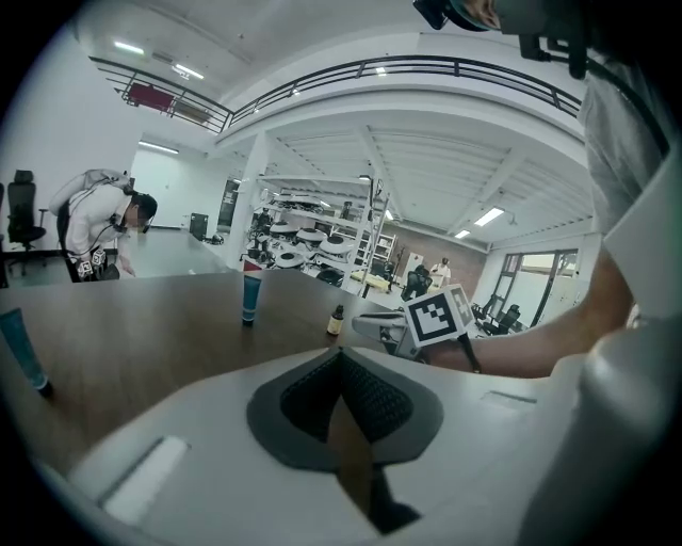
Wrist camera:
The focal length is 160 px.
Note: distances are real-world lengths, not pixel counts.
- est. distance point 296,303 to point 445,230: 493 cm
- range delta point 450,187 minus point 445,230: -150 cm
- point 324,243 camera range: 160 cm
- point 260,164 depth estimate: 215 cm
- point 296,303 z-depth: 49 cm
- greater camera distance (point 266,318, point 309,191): point 309,191
